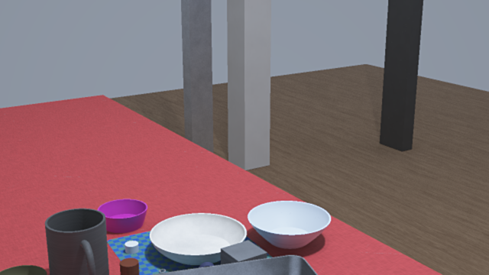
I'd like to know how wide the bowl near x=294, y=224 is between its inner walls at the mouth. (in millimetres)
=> 128mm
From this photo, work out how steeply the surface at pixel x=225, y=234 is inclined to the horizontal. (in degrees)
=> 40°
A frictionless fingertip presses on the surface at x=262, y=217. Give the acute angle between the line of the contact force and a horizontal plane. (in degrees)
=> 40°
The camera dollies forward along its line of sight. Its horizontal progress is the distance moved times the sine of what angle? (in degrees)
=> 73°
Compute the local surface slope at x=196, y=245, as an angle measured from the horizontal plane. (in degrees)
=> 0°
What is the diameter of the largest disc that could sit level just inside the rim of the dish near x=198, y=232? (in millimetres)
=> 145mm
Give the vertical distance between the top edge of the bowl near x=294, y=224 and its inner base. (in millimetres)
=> 35mm
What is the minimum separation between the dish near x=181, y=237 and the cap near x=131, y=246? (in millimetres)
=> 24mm
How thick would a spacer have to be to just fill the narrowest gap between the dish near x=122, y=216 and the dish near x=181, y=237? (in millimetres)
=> 51mm
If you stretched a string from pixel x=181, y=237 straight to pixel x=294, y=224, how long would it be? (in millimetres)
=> 190mm
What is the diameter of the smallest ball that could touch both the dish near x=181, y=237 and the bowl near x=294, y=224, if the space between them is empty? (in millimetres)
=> 11mm
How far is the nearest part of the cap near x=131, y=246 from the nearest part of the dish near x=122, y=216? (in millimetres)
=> 55mm
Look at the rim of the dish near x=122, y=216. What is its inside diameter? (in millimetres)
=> 80mm
